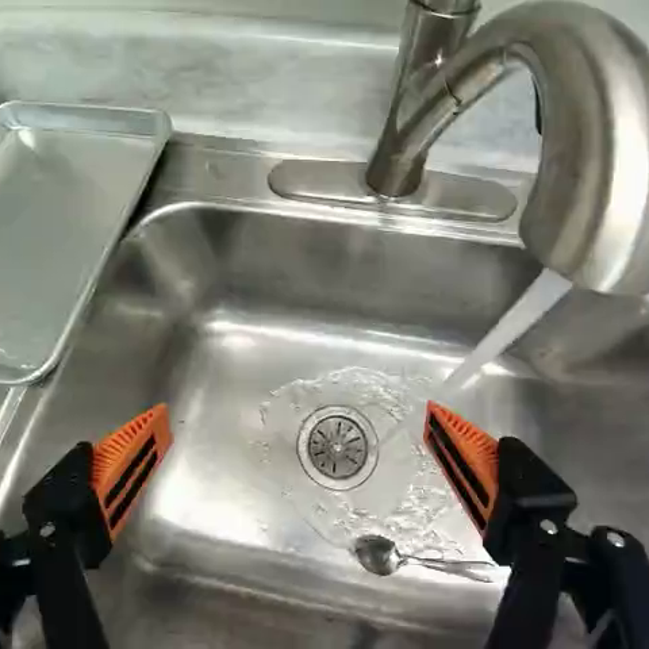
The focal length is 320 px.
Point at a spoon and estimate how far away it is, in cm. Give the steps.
Pixel: (377, 553)
Edge pixels: (354, 549), (491, 582)
Apparent span = √((491 - 354)² + (582 - 549)²) = 141 px
True span ≈ 16.7 cm
Depth = focal length × true span / apparent span = 320 × 16.7 / 141 = 37.9 cm
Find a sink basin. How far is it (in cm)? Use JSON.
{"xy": [250, 310], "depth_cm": 48.5}
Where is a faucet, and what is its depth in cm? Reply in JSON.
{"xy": [605, 212], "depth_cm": 10.2}
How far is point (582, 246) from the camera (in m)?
0.106
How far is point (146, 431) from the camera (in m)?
0.154
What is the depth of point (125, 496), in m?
0.135
